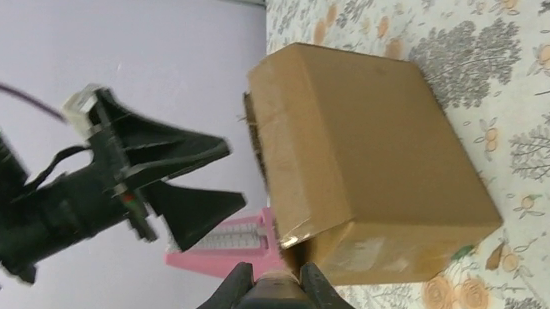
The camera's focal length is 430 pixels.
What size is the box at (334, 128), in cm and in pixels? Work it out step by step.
True span ≈ 21.6 cm
Opposite edges: (290, 45), (416, 281)
Span in pixels = √((416 - 290)² + (281 - 45)²) = 268 px
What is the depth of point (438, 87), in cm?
36.4
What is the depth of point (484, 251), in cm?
31.3
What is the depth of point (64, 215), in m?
0.353
